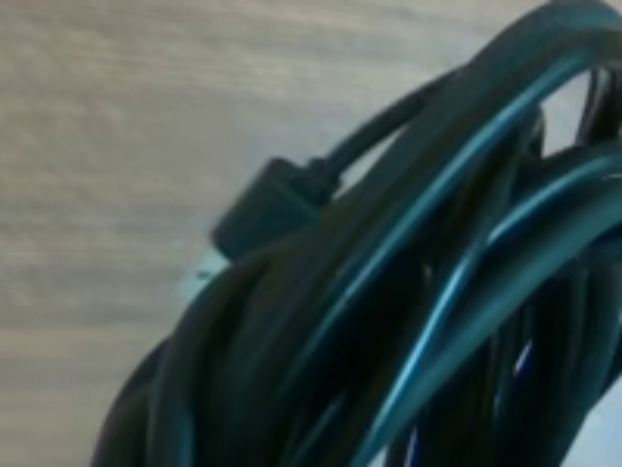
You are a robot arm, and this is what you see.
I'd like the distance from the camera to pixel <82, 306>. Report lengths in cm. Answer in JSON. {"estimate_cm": 21.3}
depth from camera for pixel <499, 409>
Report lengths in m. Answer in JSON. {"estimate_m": 0.125}
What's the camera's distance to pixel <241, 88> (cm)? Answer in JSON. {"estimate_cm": 23.6}
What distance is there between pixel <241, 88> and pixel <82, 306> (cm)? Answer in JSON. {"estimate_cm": 6.3}
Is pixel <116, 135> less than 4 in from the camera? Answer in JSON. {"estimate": false}
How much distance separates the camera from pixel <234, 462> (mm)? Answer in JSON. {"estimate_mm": 74}
